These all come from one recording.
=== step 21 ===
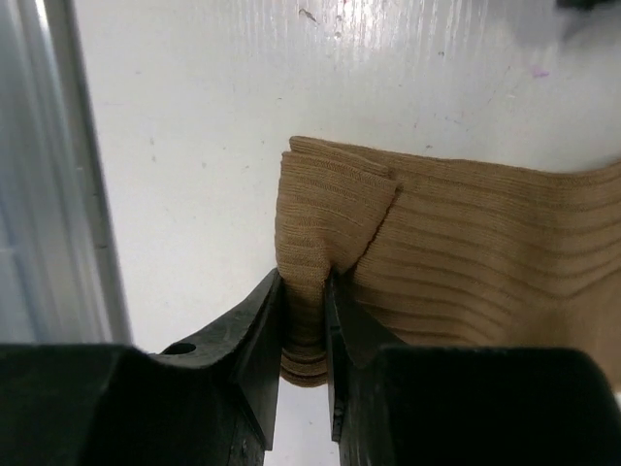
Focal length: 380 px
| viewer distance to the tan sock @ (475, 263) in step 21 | 12.9 cm |
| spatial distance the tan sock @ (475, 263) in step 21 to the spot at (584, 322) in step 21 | 4.0 cm |
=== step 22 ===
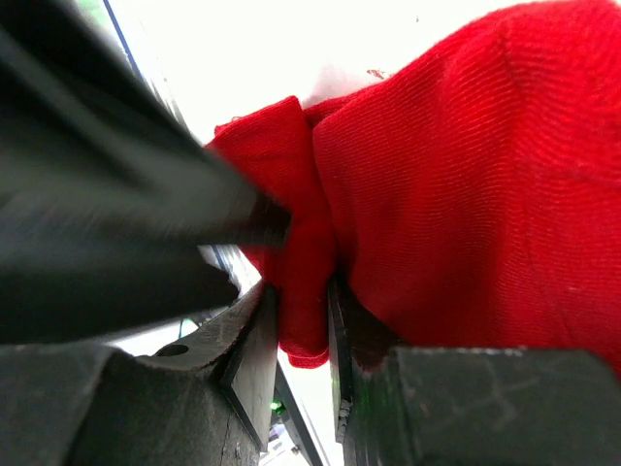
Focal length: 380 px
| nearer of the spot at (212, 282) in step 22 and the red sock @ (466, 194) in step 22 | The red sock @ (466, 194) in step 22 |
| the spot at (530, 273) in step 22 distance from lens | 6.8 cm |
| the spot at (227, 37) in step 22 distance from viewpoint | 15.2 cm |
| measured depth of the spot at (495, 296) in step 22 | 7.9 cm |
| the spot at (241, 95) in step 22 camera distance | 16.6 cm |
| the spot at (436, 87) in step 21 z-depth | 12.5 cm |
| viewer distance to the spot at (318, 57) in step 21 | 13.5 cm |
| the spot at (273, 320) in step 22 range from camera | 11.8 cm |
